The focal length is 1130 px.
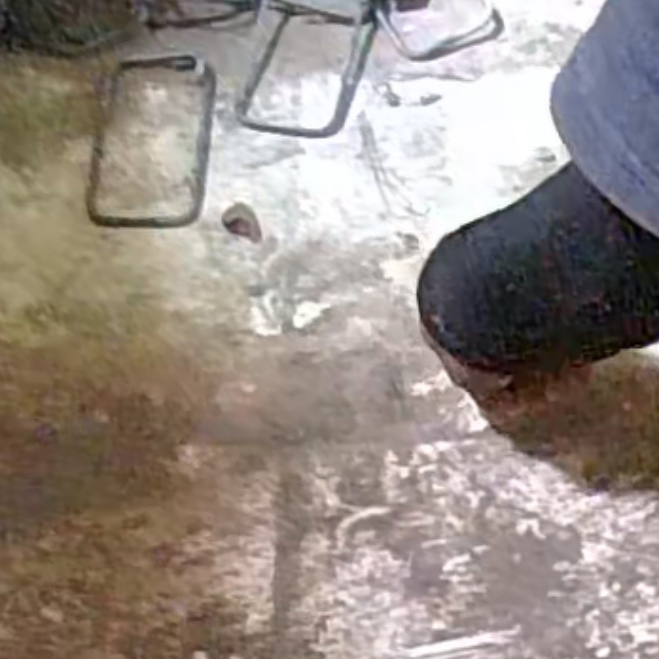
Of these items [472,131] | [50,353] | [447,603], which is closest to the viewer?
[447,603]

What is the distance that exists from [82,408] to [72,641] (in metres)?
0.138

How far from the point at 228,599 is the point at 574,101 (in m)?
0.348

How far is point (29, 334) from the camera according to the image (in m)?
0.705

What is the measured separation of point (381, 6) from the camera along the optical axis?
83.1 centimetres

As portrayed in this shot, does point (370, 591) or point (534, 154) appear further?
point (534, 154)

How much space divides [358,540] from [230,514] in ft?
0.243

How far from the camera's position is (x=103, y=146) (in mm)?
783

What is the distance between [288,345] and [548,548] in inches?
7.81

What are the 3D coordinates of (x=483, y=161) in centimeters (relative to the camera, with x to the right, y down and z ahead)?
(10.5, -11.3, 76.2)

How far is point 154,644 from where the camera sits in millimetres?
602

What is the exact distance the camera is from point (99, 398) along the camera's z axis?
0.678m

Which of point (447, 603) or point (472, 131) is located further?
point (472, 131)

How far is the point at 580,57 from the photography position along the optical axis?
1.277ft

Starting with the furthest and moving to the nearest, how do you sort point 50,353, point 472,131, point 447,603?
point 472,131 → point 50,353 → point 447,603

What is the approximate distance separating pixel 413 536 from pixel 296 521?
0.066 m

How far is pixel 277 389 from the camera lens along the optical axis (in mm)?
677

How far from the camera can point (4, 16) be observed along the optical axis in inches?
31.51

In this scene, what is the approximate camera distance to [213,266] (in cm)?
72.6

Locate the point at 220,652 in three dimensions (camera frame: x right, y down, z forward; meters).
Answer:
(-0.057, 0.170, 0.599)

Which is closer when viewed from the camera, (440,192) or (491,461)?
(491,461)

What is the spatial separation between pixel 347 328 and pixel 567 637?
0.227 metres

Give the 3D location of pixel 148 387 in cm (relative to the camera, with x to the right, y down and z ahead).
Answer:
(-10.7, 3.5, 68.2)
